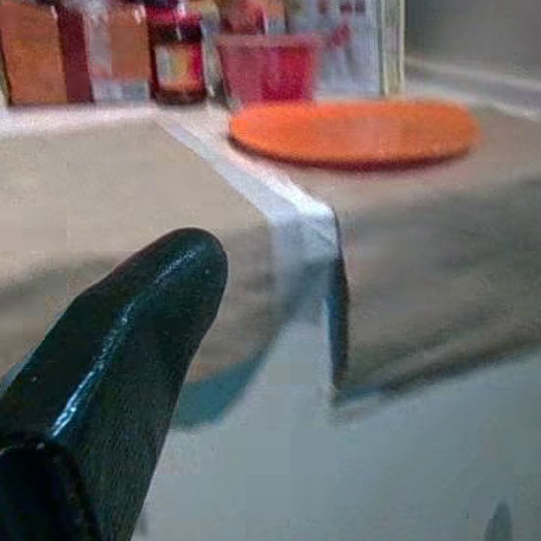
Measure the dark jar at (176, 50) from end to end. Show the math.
True size ~ 10.4 cm
Opposite edges: (175, 8), (179, 103)
Size in pixels = sqrt((179 - 175)**2 + (103 - 8)**2) = 95 px
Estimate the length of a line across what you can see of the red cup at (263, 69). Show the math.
True size ~ 10.7 cm
Opposite edges: (222, 70), (318, 68)
Size in pixels = sqrt((318 - 222)**2 + (70 - 68)**2) = 96 px
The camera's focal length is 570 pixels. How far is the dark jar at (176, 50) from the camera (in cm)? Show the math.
Depth = focal length * true size / size in pixels = 570 * 10.4 / 95 = 62.4 cm
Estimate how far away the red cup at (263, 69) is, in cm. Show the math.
Depth = focal length * true size / size in pixels = 570 * 10.7 / 96 = 63.5 cm
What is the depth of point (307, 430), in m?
0.440
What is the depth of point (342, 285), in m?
0.379
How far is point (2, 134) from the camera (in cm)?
52.4
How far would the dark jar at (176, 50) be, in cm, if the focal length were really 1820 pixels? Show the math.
Depth = focal length * true size / size in pixels = 1820 * 10.4 / 95 = 199.2 cm
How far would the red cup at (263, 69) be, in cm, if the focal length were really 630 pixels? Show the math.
Depth = focal length * true size / size in pixels = 630 * 10.7 / 96 = 70.2 cm
